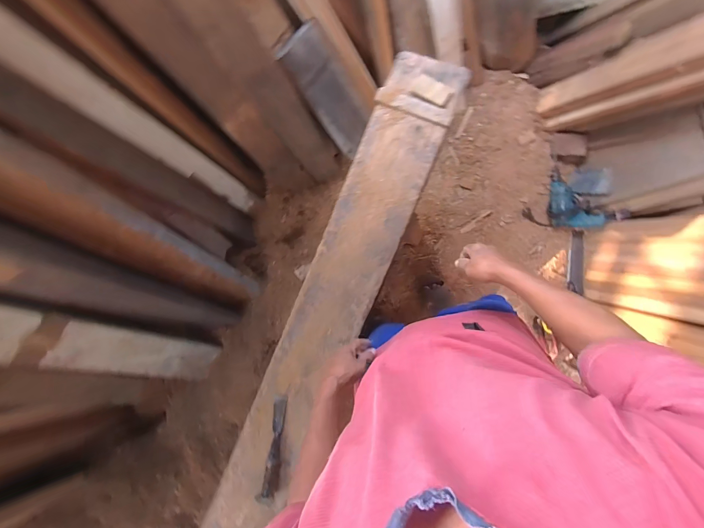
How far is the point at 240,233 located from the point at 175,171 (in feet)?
1.101

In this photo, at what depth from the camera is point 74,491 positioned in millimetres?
1110

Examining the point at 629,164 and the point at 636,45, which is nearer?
the point at 636,45

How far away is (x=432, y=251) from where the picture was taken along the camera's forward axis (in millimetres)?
1384

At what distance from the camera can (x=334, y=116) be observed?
1.085m

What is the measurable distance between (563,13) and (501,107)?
14.88 inches

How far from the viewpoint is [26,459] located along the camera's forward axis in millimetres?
1029

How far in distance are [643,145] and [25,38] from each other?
5.320ft

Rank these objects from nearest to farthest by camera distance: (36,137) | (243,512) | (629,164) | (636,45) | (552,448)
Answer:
(552,448), (36,137), (243,512), (636,45), (629,164)

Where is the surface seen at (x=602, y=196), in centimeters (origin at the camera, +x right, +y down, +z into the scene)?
(90.8, -24.4, 122.1)

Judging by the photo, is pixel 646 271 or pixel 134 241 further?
pixel 646 271

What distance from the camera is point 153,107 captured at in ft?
2.776

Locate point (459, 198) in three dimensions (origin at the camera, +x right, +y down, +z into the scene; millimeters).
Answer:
(428, -262, 1355)

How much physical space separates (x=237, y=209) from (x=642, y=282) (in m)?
1.352

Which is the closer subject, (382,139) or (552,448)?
(552,448)

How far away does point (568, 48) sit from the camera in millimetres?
1151

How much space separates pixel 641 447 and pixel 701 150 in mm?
1277

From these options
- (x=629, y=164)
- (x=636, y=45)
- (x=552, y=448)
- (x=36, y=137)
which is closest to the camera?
(x=552, y=448)

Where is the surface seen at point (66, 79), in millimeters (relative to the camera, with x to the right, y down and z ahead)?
(-564, -366, 693)

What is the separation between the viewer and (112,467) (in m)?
1.165

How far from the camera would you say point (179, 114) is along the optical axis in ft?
2.948

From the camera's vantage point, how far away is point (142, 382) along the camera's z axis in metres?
1.171

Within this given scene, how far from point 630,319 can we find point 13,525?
197.4cm
